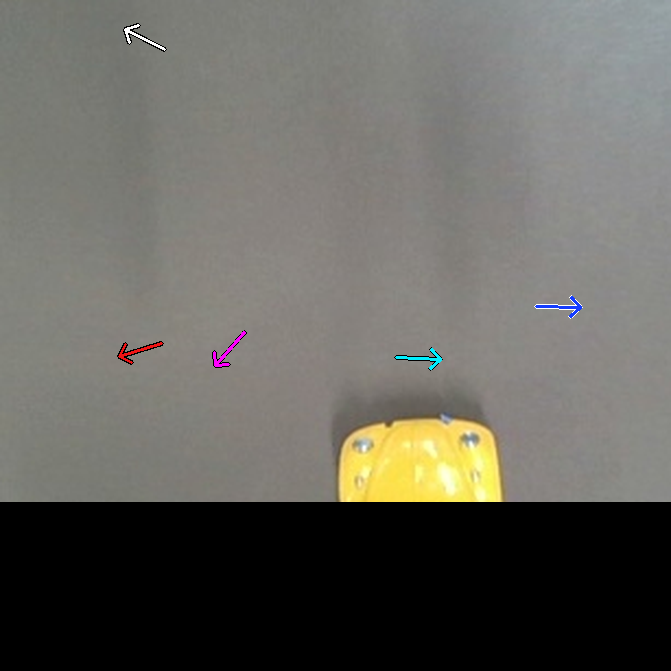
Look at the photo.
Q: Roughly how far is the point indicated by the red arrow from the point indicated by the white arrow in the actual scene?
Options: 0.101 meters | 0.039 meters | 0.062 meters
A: 0.101 meters
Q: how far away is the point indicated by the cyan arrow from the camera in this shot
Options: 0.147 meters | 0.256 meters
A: 0.256 meters
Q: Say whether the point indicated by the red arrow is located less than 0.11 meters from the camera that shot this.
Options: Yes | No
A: No
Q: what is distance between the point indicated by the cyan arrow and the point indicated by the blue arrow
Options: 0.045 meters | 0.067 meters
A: 0.045 meters
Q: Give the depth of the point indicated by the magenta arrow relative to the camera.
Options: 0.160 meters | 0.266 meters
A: 0.266 meters
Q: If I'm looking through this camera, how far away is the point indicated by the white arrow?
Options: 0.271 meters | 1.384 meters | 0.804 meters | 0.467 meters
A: 0.271 meters
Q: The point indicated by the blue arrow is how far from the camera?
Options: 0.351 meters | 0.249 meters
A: 0.249 meters
